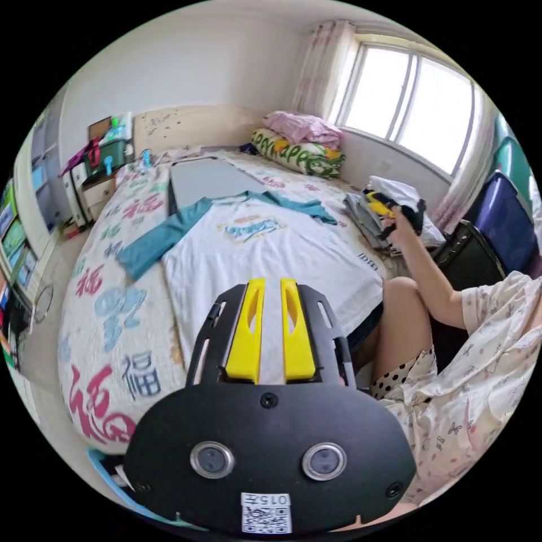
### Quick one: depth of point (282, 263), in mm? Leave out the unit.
498

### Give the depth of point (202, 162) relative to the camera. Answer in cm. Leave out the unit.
128

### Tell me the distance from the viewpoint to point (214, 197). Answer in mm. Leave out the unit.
735

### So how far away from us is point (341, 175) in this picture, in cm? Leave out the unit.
169

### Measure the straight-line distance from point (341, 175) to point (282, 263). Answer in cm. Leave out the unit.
193

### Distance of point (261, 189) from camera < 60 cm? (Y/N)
N

